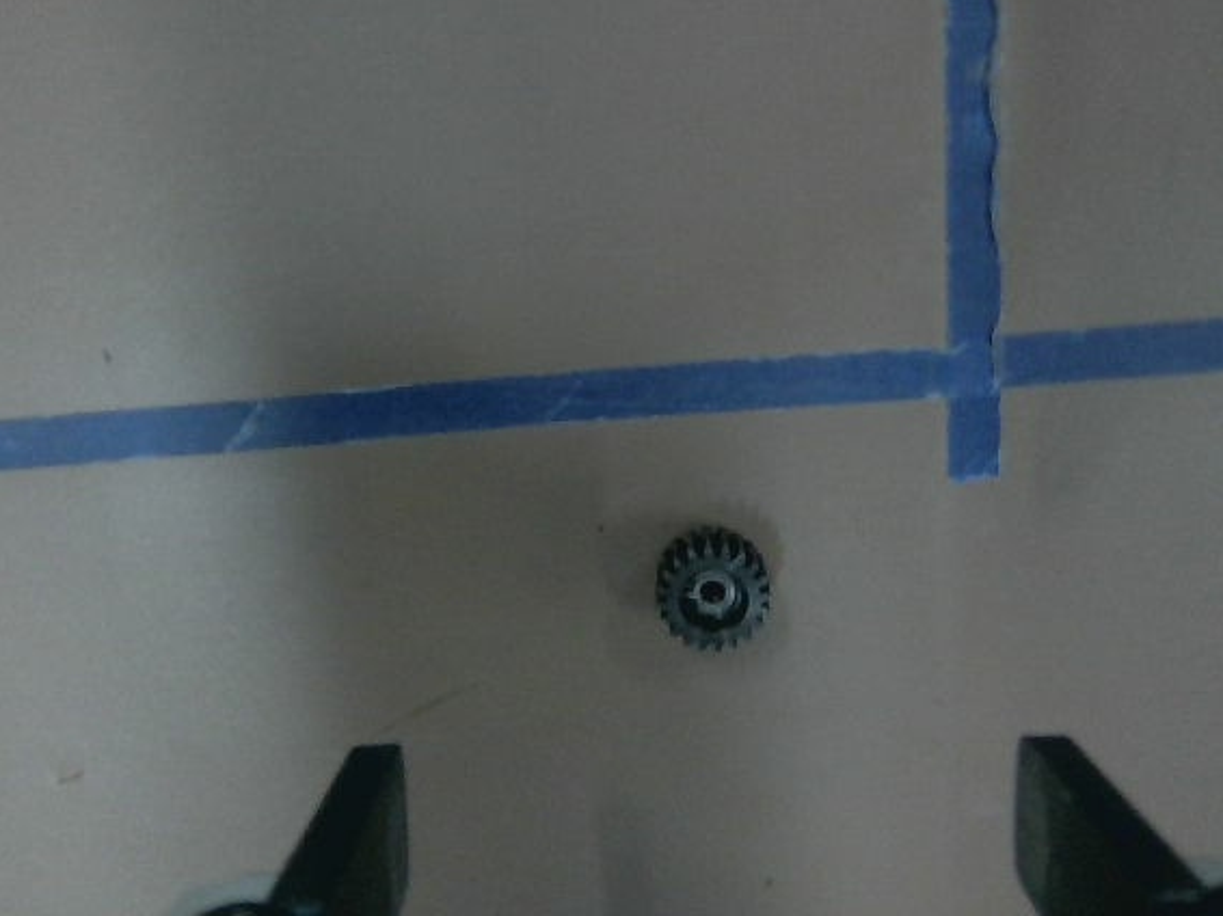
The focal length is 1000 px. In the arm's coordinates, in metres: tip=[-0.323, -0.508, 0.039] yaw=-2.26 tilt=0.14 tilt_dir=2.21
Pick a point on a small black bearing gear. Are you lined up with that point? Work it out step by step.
Small black bearing gear: pixel (714, 575)
Going straight down, the gripper lands at: (696, 659)
Error right in the image ≈ 0.004 m
Error up in the image ≈ 0.016 m
Image right, in the arm's axes = (cos(yaw), sin(yaw)) = (cos(-2.26), sin(-2.26)) = (-0.636, -0.772)
Image up, in the arm's axes = (-sin(yaw), cos(yaw)) = (0.772, -0.636)
Move = error right × image right + error up × image up = 0.004 × (-0.636, -0.772) + 0.016 × (0.772, -0.636) = (0.010, -0.013) m
New position = tip + move = (-0.323, -0.508) + (0.010, -0.013) = (-0.313, -0.521) m
Length of the move = √(0.010² + (-0.013)²) = 0.016 m
Lined up (within 0.02 m)? 0.016 < 0.02, so yes
